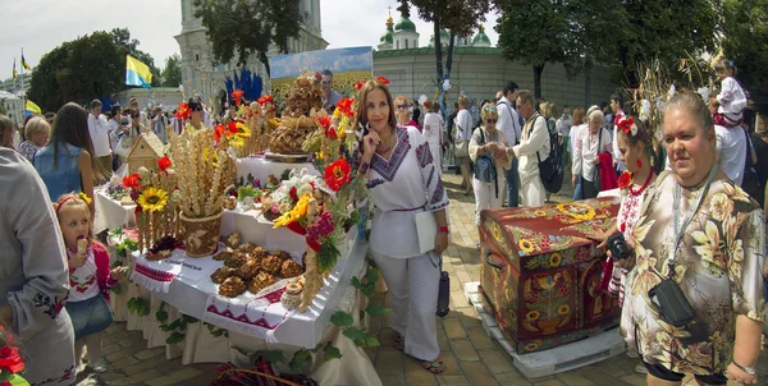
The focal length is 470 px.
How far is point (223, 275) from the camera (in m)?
3.322
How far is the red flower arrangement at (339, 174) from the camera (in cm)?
287.9
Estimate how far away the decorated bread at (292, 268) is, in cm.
338.9
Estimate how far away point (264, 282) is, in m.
3.240
